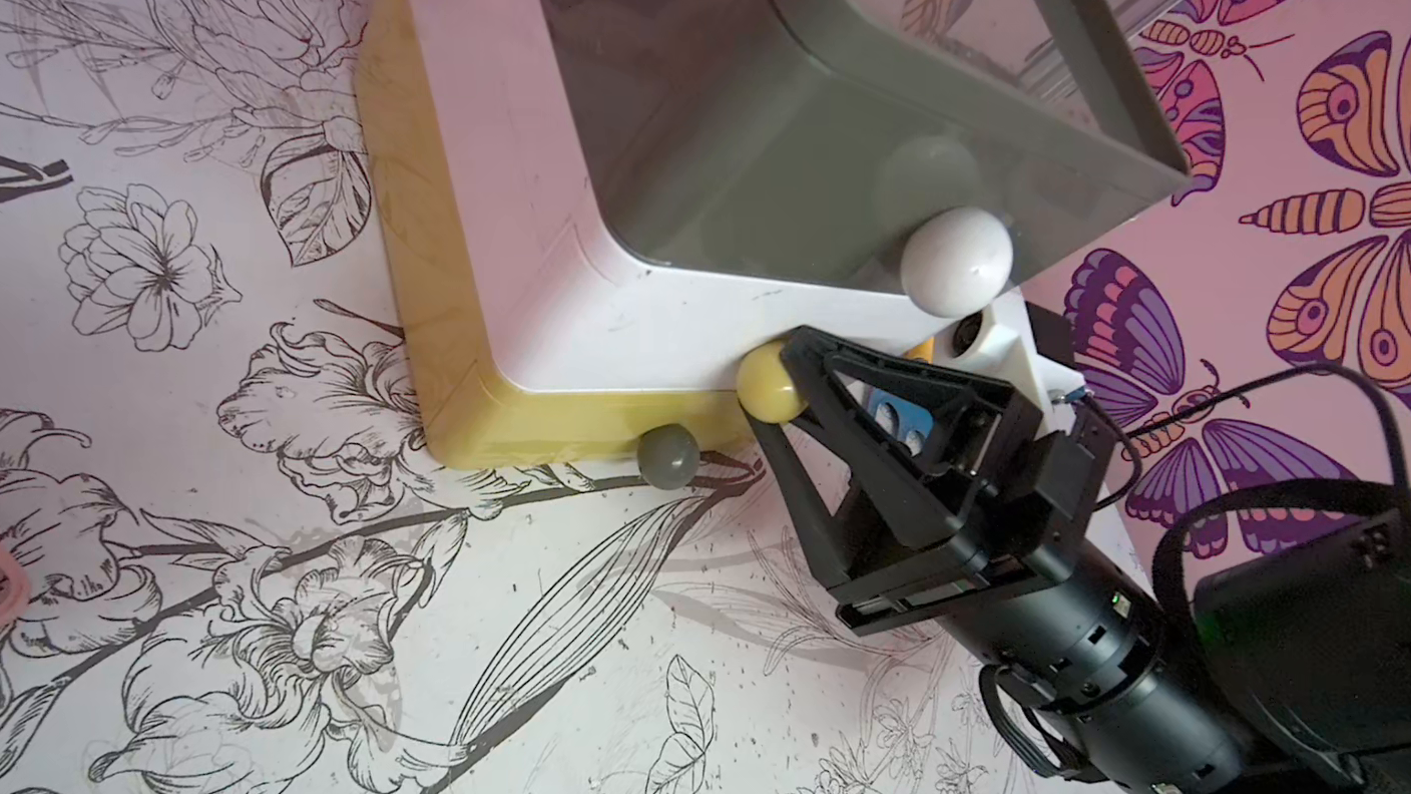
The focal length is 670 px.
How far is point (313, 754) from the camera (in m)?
0.23
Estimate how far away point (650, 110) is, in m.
0.15
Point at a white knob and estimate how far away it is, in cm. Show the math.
Position in the image: (960, 244)
Edge pixels: (926, 222), (988, 302)
Apparent span = √((988 − 926)² + (302 − 222)²) = 101 px
Actual span ≈ 2.8 cm
Distance = focal length × actual span / apparent span = 670 × 2.8 / 101 = 18.6 cm
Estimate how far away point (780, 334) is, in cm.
23.9
